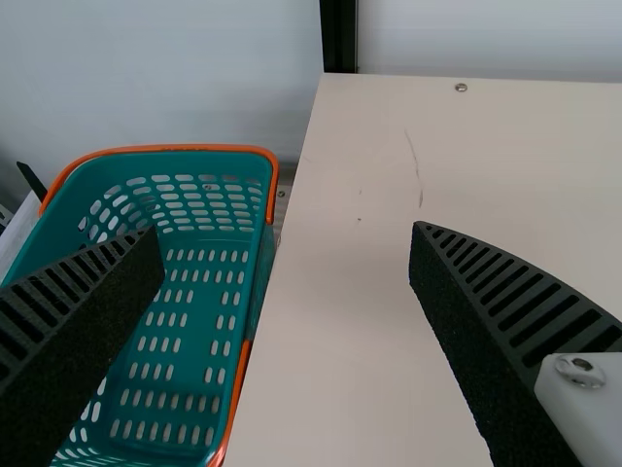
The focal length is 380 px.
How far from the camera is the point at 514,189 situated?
1.279ft

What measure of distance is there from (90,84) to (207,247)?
0.33 meters

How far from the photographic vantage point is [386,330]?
32.7cm

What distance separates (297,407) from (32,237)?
0.31 m

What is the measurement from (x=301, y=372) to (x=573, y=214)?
30.2 centimetres

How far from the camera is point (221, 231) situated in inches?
22.06

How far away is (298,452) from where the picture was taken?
0.924ft

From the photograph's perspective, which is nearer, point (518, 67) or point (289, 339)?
point (289, 339)

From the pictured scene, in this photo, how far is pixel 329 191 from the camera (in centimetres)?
40.8

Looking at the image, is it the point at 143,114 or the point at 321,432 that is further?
the point at 143,114

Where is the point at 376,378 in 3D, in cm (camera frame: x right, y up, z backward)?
(5.3, -12.3, -30.6)

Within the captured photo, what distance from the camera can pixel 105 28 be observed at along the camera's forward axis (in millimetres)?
514

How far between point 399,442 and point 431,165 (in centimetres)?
27.1

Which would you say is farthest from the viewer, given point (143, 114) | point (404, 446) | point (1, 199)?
point (1, 199)

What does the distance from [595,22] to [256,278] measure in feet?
1.61

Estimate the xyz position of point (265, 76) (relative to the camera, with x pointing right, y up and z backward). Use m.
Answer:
(-0.065, 0.218, -0.547)

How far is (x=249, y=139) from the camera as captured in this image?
2.138 feet

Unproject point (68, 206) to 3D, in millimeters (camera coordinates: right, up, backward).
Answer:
(-273, 23, -423)

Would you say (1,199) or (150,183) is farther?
(1,199)

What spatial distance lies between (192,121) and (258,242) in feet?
1.18

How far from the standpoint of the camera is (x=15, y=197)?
0.92m

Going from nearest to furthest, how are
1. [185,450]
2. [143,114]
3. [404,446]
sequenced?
[404,446] → [185,450] → [143,114]

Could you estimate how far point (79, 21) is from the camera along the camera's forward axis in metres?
0.51
